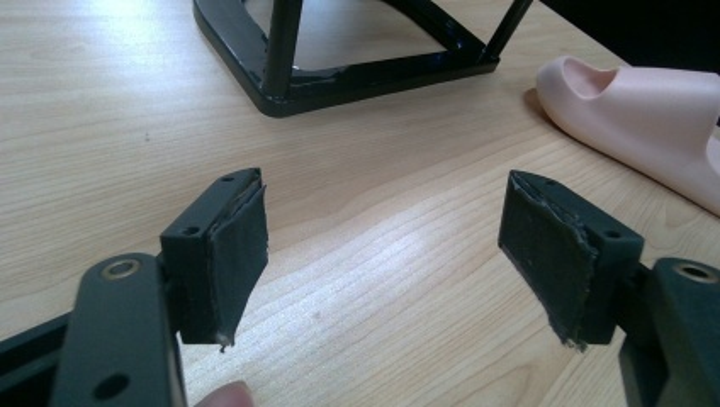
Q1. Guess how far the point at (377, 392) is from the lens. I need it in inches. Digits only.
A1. 6.2

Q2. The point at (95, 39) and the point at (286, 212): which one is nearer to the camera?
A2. point at (286, 212)

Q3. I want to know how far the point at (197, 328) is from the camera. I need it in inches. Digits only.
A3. 3.0

